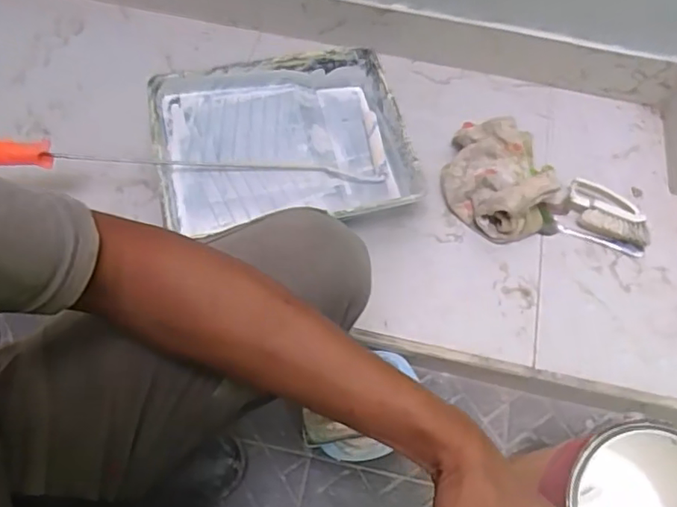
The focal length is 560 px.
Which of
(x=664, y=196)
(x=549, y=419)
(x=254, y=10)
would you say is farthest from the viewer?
(x=254, y=10)

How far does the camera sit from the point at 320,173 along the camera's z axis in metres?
0.803

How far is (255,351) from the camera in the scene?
1.165ft

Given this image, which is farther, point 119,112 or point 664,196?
point 119,112

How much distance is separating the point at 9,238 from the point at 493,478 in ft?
0.997

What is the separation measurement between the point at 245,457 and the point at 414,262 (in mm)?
333

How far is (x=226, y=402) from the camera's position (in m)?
0.439

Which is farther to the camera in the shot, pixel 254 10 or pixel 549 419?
pixel 254 10

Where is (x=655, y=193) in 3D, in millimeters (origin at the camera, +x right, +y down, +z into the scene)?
(472, -89, 830)

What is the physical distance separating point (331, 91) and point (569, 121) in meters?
0.383

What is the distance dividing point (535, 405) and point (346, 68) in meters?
0.568

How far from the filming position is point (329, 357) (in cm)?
35.7

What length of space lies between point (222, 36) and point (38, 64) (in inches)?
12.52

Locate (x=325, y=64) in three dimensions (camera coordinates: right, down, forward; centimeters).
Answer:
(-2.1, -29.0, 85.6)

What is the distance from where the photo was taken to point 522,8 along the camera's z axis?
2.630ft

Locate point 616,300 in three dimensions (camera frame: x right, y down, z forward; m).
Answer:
(0.375, 0.064, 0.751)

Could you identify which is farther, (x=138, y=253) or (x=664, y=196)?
(x=664, y=196)

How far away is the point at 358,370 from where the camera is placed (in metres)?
0.357

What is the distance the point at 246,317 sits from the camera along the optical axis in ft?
1.168

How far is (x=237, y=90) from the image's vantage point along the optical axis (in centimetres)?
85.0

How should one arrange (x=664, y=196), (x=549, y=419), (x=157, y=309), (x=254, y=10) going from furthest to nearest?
(x=254, y=10)
(x=664, y=196)
(x=549, y=419)
(x=157, y=309)

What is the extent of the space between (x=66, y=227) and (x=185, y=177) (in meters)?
0.456

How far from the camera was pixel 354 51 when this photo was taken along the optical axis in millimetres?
851
